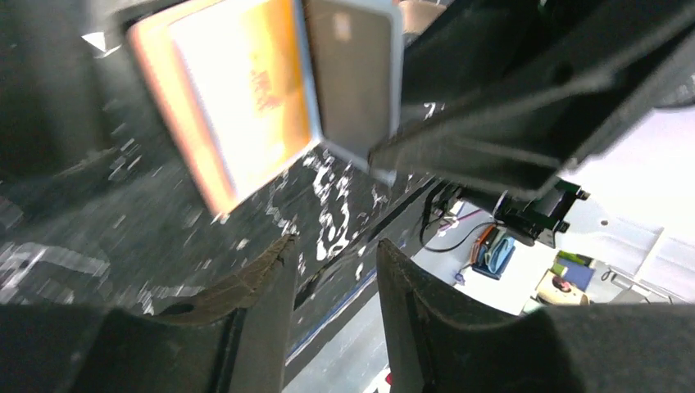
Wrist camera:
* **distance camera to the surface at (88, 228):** 153 mm
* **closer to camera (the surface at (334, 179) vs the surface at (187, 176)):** The surface at (187, 176)
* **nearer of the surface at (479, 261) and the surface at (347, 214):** The surface at (347, 214)
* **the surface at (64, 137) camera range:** 130 mm
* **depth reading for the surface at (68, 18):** 115 mm
